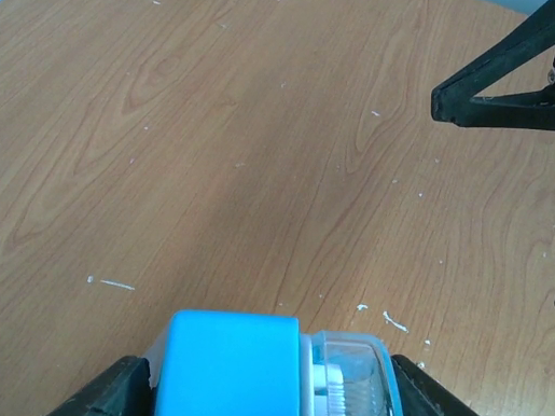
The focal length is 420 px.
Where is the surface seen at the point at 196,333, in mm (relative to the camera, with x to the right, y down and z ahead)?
(-15, 23, 77)

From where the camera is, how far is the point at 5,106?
1.132 ft

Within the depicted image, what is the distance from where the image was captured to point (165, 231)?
0.303 metres

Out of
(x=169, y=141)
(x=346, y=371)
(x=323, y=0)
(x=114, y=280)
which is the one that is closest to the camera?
(x=346, y=371)

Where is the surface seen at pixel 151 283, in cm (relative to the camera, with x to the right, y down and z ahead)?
(-8.6, 5.2, 28.1)

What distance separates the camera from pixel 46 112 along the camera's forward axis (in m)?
0.347

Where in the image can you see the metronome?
(260,400)

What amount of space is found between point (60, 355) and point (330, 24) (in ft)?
1.309

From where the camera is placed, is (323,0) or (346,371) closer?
(346,371)

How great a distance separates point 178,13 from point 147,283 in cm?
29.5

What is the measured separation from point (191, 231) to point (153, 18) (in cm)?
24.8

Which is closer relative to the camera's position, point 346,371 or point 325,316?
point 346,371

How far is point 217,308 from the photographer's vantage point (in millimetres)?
278

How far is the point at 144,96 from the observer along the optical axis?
0.370 metres

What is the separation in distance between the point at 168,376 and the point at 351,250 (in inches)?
10.01

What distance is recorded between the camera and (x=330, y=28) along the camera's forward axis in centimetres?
45.2

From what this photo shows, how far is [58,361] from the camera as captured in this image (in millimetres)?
247

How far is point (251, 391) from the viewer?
7.0 cm
